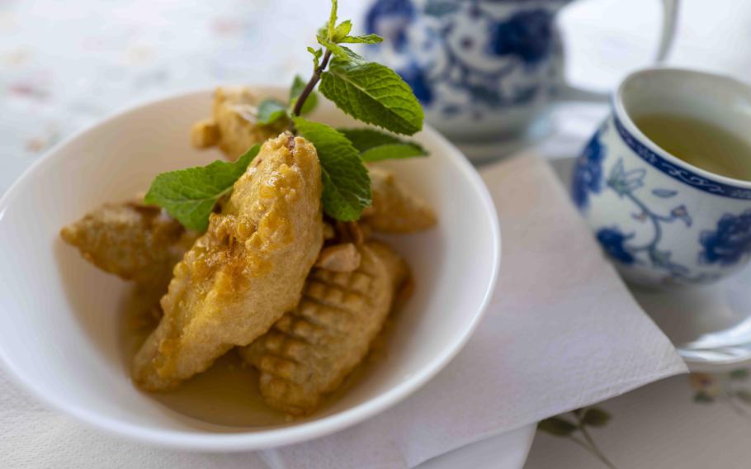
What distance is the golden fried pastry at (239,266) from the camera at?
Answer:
23.8 cm
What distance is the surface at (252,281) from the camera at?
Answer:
23.7 cm
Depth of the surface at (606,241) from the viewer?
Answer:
31.4 cm
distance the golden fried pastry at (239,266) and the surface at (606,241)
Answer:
14.4 cm
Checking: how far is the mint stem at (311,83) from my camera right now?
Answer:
25.9 cm
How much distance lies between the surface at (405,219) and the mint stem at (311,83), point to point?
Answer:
6.3 cm
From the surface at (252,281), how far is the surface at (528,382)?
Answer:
9.2 cm
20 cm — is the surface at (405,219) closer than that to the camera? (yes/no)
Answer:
no
